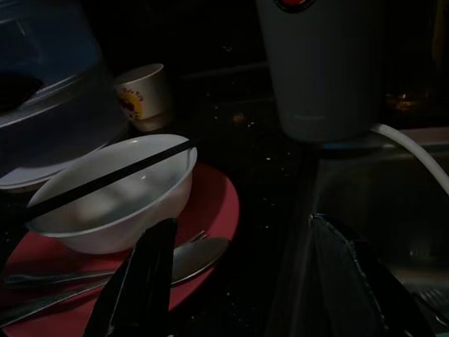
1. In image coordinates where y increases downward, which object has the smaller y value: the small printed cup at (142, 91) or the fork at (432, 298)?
The small printed cup.
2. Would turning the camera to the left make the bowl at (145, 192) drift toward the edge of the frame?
No.
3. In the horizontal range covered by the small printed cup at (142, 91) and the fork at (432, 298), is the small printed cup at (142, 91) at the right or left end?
Left.
